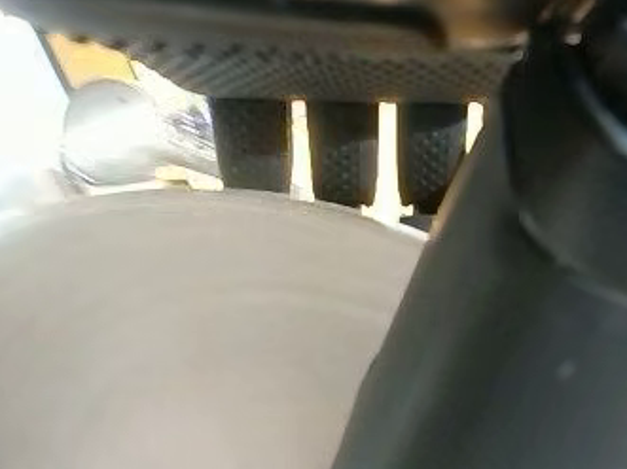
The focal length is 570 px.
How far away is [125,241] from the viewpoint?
11.6 cm

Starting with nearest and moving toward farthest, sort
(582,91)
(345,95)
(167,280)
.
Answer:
(582,91), (345,95), (167,280)

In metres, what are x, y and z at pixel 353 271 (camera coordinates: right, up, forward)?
(0.007, -0.007, 0.103)

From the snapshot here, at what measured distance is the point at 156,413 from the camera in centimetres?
14.2

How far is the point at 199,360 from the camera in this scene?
133mm

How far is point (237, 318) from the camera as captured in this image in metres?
0.124

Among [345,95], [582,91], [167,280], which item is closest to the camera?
[582,91]

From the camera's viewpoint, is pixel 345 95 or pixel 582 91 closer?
pixel 582 91

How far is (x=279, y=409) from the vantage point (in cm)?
13.2

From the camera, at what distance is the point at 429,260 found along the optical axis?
65 millimetres

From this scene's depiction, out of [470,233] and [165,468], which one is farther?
[165,468]

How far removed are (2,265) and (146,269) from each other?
0.083ft

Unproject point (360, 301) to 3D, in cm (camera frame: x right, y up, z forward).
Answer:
(0.9, -1.3, 10.8)

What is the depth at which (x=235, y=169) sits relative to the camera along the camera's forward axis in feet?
0.396

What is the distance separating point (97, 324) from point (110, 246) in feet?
0.076

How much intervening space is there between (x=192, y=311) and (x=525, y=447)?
0.084 m

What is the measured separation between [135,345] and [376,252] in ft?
0.213

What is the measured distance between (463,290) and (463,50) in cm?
2.7

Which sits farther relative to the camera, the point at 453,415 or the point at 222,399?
the point at 222,399

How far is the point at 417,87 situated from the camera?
0.083 metres

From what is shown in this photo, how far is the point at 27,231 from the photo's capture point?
11.7 centimetres

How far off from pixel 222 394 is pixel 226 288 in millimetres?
30

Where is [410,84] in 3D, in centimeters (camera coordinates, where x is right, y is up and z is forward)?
(1.4, 2.1, 8.2)
